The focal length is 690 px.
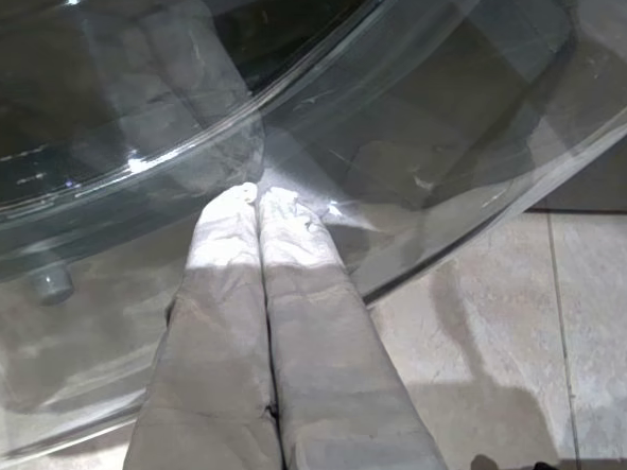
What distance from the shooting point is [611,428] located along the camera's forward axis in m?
0.741

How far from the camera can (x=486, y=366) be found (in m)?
0.745

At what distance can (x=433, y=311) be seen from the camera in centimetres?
75.9

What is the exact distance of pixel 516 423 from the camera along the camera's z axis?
2.381 feet

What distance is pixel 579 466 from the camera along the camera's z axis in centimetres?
72.0

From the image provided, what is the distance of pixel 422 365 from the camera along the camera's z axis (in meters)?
0.733

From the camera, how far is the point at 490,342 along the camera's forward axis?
0.757 m
